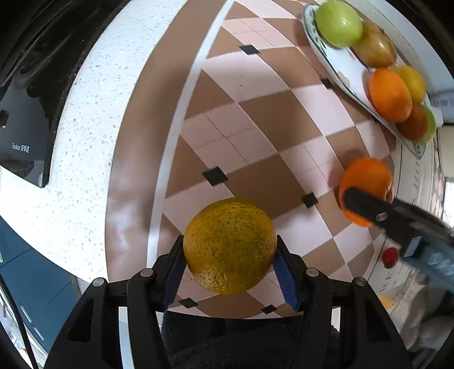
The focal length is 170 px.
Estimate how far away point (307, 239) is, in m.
0.145
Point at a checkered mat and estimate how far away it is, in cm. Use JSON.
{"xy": [256, 114], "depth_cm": 12.6}
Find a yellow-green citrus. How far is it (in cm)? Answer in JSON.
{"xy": [230, 245], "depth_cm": 7.6}
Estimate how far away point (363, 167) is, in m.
0.104
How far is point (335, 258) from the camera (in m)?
0.154
